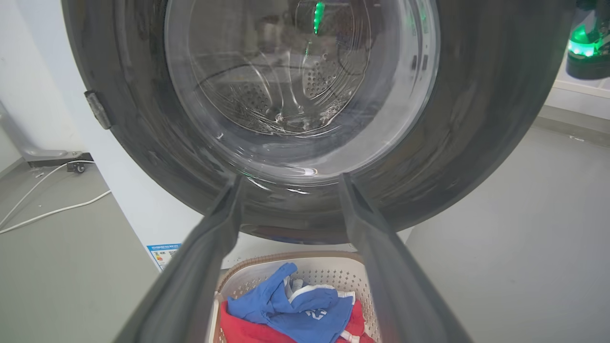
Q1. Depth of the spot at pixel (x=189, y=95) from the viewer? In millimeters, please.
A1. 334 millimeters

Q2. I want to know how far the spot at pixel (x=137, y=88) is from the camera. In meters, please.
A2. 0.284 meters

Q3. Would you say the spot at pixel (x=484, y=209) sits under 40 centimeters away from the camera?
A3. no

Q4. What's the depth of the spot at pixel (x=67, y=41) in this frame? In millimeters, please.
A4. 253 millimeters

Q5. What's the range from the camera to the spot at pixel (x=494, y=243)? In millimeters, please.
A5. 656 millimeters

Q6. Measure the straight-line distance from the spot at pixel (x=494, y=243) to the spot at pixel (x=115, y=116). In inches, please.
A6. 36.0 inches

